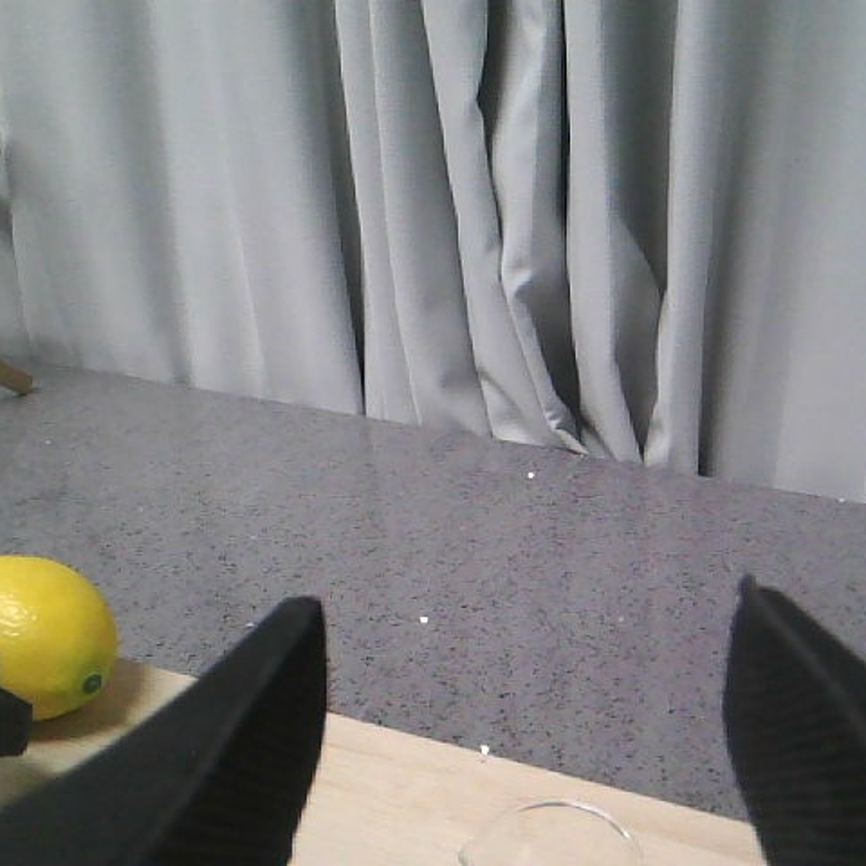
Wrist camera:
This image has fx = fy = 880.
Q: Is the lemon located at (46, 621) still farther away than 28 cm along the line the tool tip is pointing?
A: Nope.
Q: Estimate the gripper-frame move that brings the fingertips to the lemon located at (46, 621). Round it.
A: The gripper should go 20 cm left, 13 cm down and 21 cm forward.
